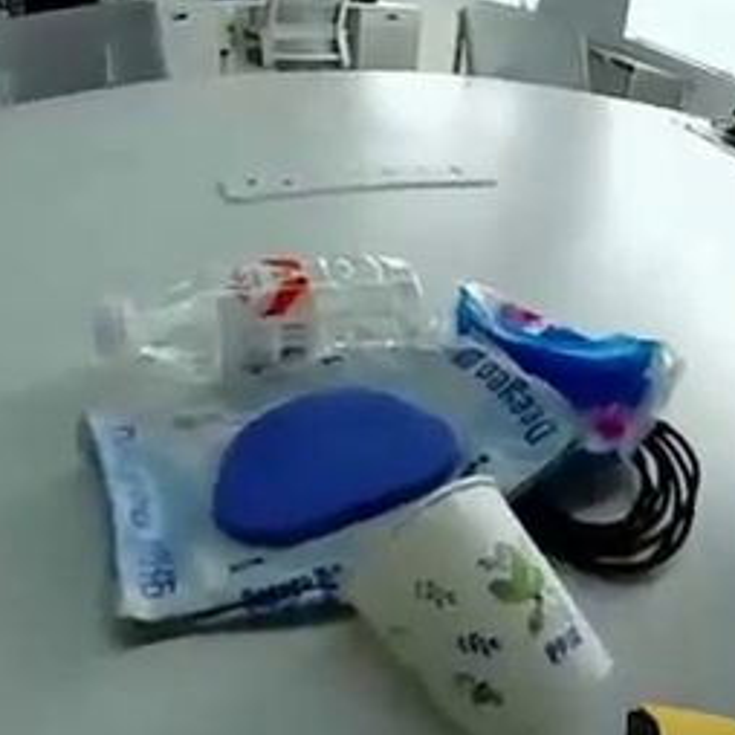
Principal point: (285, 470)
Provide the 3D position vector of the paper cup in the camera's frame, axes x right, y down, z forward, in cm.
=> (5.0, 3.7, 18.0)
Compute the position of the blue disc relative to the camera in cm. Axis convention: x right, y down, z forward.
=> (2.2, 0.2, 26.7)
